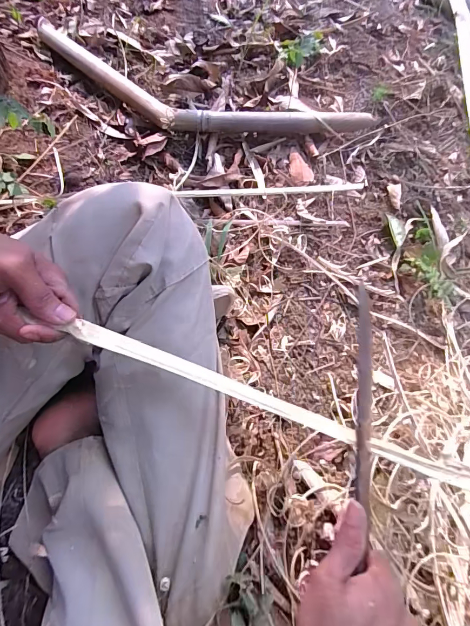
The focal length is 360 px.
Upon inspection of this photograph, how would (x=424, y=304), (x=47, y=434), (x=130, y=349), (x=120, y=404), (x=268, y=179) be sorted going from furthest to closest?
(x=268, y=179) → (x=424, y=304) → (x=47, y=434) → (x=120, y=404) → (x=130, y=349)

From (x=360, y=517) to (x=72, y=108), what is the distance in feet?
2.63

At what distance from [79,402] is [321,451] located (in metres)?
0.30

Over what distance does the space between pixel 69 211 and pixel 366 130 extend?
62.8 centimetres

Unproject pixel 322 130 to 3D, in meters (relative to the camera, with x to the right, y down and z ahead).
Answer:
(0.181, -0.392, 0.675)

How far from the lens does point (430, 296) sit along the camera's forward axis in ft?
1.92

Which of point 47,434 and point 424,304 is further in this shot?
point 424,304

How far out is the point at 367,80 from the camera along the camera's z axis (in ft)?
2.44

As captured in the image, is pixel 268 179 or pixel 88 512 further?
pixel 268 179

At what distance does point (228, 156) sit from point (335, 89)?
0.33 m

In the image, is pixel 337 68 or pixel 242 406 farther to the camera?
pixel 337 68

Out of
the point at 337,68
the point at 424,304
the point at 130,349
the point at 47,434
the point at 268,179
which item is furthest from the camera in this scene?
the point at 337,68

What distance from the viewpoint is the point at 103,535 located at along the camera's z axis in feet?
1.19

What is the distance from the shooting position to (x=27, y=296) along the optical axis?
0.28m

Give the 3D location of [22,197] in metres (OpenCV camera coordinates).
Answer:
(-0.368, -0.210, 0.575)

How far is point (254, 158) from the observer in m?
0.65

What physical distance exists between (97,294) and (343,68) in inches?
32.06

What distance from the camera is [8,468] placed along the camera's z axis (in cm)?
44.9

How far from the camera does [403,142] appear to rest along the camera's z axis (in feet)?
2.26

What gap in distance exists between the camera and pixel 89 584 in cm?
36.4

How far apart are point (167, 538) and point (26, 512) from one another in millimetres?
161

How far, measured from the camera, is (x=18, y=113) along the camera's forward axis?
612 mm

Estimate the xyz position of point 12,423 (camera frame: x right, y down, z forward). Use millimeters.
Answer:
(-217, 94, 380)
